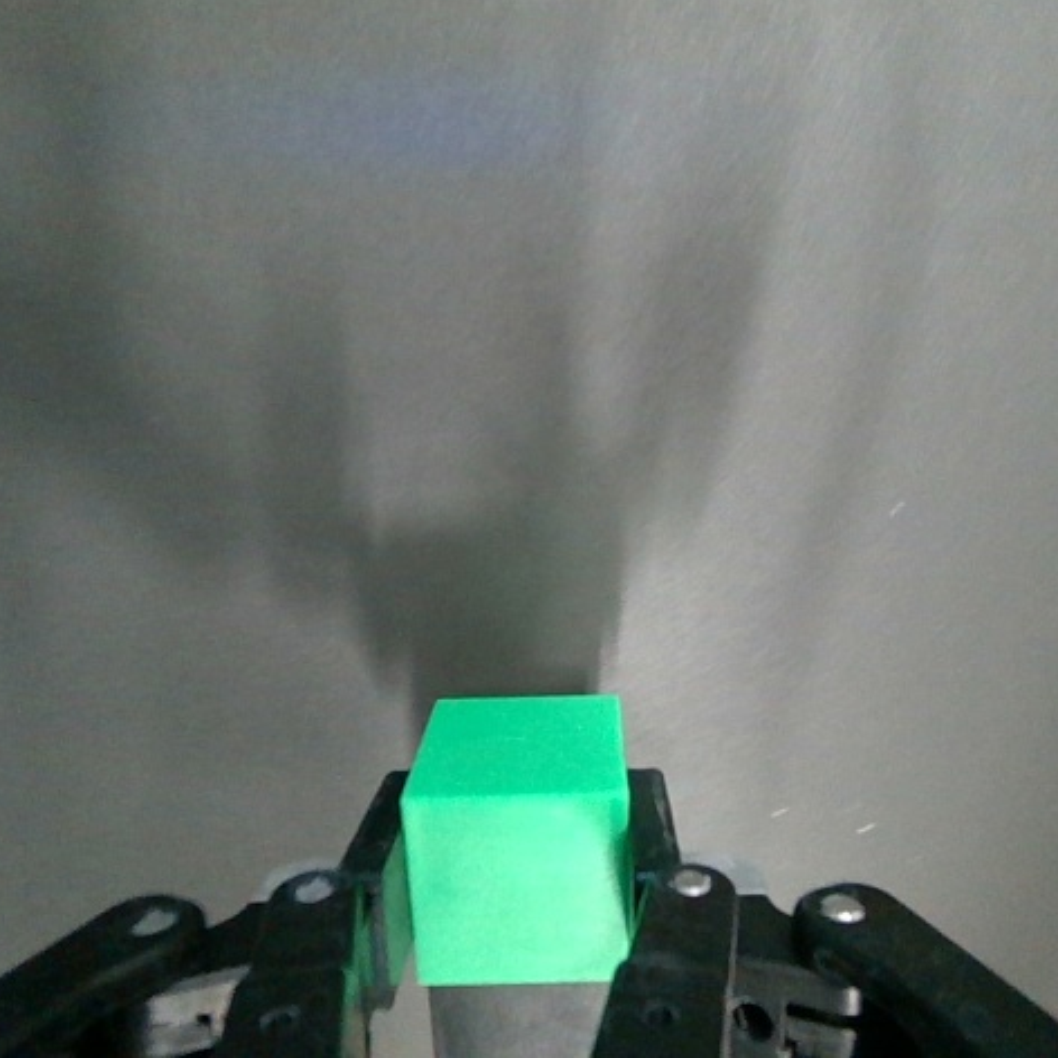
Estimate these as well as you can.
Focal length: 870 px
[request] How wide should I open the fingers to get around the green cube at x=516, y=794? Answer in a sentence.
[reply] The width of the green cube at x=516, y=794 is 0.034 m.
